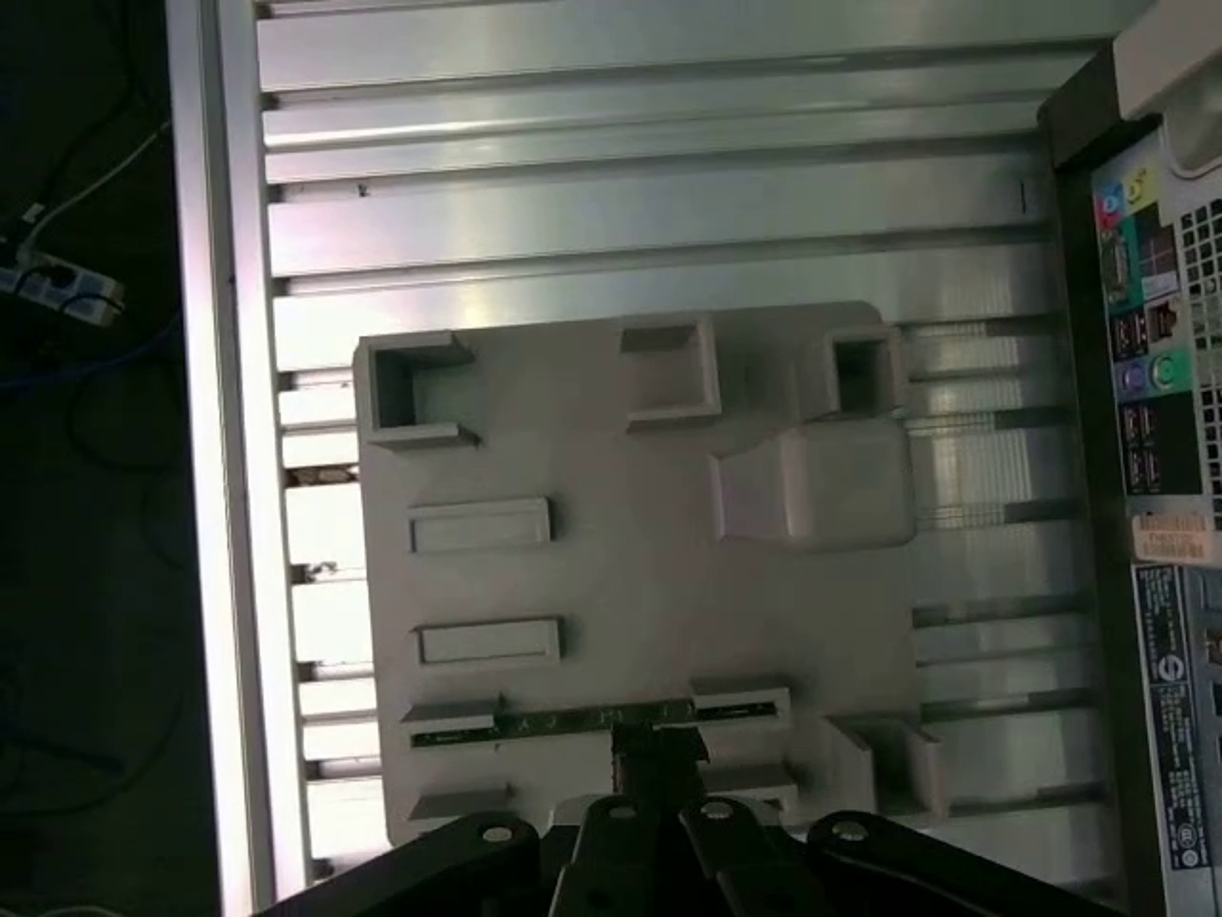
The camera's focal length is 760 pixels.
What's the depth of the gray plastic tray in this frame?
30.3 centimeters

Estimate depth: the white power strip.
111.3 centimeters

